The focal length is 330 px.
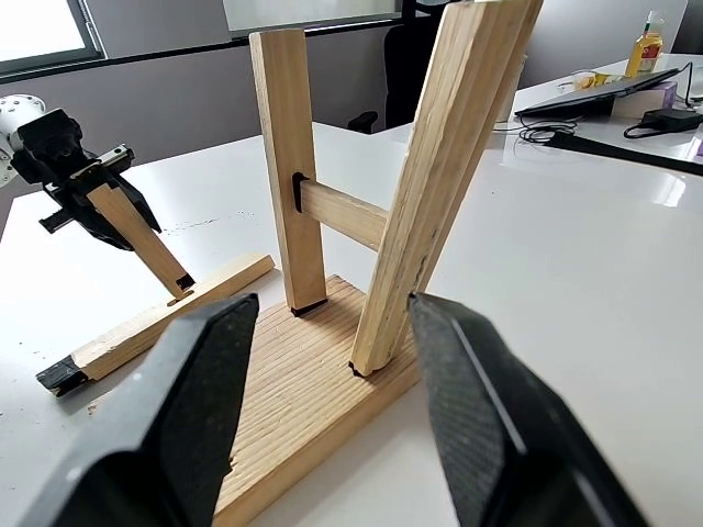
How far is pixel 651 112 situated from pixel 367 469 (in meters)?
0.879

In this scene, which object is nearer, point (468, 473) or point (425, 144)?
point (468, 473)

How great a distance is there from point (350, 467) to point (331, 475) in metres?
0.013

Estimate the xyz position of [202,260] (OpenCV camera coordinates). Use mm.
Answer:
(-181, -28, 425)

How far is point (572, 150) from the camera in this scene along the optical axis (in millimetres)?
599

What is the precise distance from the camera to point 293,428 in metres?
0.210

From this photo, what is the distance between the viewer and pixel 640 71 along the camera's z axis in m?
0.847

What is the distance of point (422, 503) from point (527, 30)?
0.229 meters

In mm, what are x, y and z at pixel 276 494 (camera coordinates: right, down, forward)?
(-41, 126, 199)

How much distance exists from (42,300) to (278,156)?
35.7 cm

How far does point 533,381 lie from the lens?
6.2cm

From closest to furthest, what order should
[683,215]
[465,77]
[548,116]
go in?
[465,77] → [683,215] → [548,116]

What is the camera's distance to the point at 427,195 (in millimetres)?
148

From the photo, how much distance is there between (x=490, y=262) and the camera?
36.7 cm

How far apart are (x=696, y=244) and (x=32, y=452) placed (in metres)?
0.636

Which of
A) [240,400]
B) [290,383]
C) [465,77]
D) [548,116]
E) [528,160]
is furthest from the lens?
[548,116]

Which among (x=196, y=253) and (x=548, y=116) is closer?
(x=196, y=253)

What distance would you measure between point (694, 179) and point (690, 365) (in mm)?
390

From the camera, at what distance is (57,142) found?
0.878 feet

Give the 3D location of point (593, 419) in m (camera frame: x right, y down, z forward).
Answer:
(0.165, 0.091, 0.221)

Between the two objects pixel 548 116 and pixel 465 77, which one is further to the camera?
pixel 548 116

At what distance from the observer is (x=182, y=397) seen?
0.061 m

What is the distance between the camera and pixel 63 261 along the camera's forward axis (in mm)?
455
